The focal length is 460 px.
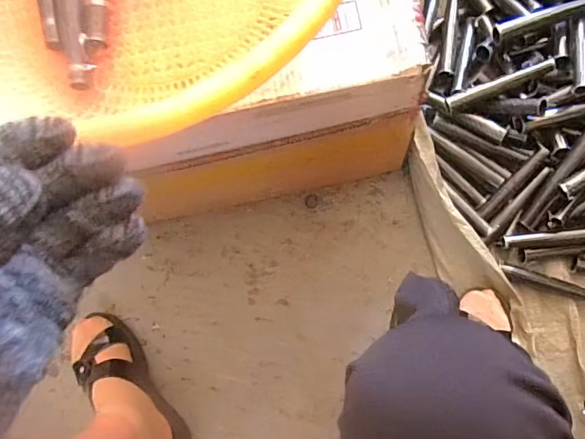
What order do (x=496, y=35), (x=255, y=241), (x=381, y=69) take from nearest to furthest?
(x=381, y=69), (x=496, y=35), (x=255, y=241)

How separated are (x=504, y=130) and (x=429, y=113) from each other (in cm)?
10.7

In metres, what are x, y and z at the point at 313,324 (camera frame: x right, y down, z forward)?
(0.034, 0.155, 0.669)

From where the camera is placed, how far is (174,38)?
0.44 m

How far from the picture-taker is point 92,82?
0.43 m

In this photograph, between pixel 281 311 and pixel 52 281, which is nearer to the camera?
pixel 52 281

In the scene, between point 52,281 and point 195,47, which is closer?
point 52,281

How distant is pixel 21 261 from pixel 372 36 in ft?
1.08

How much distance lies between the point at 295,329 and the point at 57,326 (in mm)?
466

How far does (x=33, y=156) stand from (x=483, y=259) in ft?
1.81

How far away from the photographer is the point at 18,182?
0.19 m

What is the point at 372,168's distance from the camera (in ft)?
2.19

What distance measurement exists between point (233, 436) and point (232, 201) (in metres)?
0.35

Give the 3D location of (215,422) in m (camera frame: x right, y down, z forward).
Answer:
(-0.108, 0.294, 0.664)

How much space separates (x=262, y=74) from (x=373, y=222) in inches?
16.64

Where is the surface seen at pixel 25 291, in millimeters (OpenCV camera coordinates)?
(-122, 34, 227)

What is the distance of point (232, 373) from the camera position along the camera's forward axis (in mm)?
675

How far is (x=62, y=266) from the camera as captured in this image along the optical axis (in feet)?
0.81

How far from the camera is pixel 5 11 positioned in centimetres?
46.2

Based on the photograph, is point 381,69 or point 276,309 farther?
point 276,309

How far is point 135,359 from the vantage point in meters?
0.67

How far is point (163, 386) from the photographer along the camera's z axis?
0.68 metres

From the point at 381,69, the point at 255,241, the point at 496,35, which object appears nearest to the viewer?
the point at 381,69
